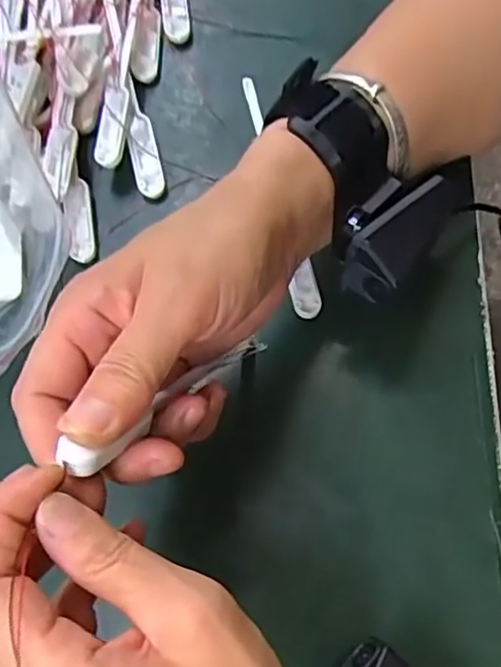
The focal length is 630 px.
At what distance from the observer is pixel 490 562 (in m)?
0.285

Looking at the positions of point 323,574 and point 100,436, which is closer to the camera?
point 100,436

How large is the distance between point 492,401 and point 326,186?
0.139 m

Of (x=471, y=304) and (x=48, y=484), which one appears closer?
(x=48, y=484)

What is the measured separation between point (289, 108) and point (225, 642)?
0.209 m

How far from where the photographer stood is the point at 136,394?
0.222 m

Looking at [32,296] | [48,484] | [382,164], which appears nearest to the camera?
[48,484]

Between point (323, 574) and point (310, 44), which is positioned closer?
point (323, 574)

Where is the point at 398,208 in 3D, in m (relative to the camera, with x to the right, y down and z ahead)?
(0.067, -0.052, 0.290)

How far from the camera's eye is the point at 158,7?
41.4 cm

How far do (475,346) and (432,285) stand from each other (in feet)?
0.130

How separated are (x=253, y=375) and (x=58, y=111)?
0.179 m

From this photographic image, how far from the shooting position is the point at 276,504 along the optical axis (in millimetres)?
313

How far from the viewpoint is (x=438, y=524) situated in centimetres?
29.7

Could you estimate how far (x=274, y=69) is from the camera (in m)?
0.398

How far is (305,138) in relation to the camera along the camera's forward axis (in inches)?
10.92

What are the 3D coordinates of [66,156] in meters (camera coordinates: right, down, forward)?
(-0.092, -0.086, 0.373)

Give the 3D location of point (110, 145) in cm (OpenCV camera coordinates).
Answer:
(-7.0, -9.2, 37.2)

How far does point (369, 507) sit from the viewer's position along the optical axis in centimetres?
30.6

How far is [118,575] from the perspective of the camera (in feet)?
0.626

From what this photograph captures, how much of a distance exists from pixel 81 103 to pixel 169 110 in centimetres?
4.7

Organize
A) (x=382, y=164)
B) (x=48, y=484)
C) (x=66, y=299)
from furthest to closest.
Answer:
(x=382, y=164), (x=66, y=299), (x=48, y=484)

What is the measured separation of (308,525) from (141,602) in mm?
137
